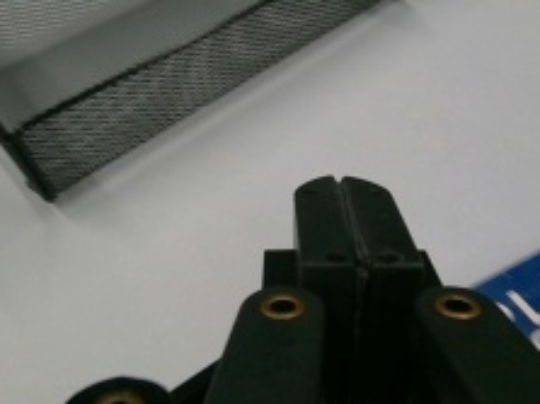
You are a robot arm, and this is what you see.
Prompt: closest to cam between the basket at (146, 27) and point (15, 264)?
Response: point (15, 264)

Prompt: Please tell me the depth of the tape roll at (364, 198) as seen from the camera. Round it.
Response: no tape roll in this image

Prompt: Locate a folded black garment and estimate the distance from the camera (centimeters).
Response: folded black garment not visible

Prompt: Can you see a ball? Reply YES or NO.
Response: NO

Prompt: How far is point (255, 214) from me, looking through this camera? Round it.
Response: approx. 28 centimetres

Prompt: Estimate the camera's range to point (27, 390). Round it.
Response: approx. 23 centimetres

